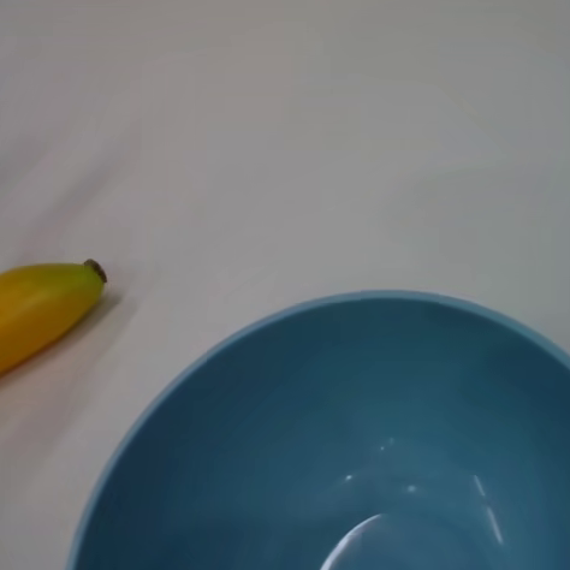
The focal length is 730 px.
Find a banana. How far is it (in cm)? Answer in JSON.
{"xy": [28, 306], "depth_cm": 36.2}
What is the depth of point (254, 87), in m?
0.456
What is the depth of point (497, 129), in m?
0.382
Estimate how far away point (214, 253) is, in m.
0.386
